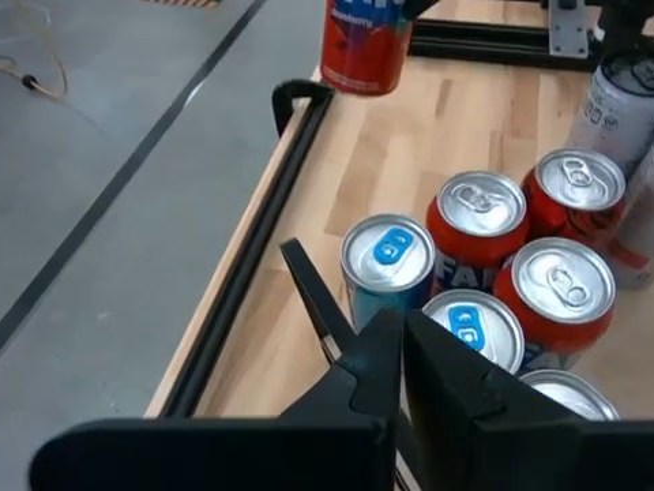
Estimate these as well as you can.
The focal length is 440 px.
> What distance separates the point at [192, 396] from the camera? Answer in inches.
15.0
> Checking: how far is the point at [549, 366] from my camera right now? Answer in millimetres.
238
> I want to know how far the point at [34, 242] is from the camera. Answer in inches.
65.1
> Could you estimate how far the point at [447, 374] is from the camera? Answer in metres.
0.069
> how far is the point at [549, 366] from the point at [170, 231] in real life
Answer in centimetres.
152.0
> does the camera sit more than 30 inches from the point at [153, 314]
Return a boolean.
true
